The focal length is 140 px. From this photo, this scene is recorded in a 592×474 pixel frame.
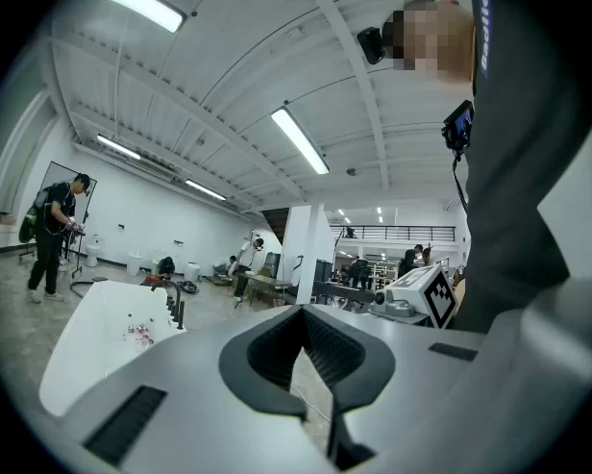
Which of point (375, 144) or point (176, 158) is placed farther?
point (176, 158)

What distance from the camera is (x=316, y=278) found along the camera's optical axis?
3.752 meters

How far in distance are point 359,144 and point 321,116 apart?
0.711 metres

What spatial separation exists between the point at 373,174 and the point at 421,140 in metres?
1.076

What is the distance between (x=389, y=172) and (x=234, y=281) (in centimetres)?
510.1

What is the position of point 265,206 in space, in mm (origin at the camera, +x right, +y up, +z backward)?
(-944, 957, -4412)

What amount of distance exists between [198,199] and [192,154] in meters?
2.049

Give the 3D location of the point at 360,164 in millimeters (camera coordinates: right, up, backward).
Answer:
(1079, 1210, -2149)

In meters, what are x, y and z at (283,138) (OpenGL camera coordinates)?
(-0.212, 1.538, -2.015)

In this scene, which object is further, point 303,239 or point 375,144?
point 303,239

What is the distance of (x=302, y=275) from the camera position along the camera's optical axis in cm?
322.0

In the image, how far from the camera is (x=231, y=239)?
558.6 centimetres

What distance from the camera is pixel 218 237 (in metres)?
5.164

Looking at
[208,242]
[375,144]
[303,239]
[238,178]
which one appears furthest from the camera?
[208,242]

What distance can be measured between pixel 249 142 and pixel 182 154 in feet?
6.052

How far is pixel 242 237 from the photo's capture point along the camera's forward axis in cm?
599.6

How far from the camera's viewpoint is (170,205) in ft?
12.303

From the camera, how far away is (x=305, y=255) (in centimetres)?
330.4

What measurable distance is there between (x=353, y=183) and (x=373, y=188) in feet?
1.453

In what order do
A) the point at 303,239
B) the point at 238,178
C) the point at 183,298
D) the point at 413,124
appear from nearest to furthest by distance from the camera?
the point at 413,124 → the point at 183,298 → the point at 238,178 → the point at 303,239

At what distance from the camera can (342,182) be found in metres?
2.903

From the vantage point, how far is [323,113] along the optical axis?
1469 millimetres

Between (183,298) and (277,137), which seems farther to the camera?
(183,298)
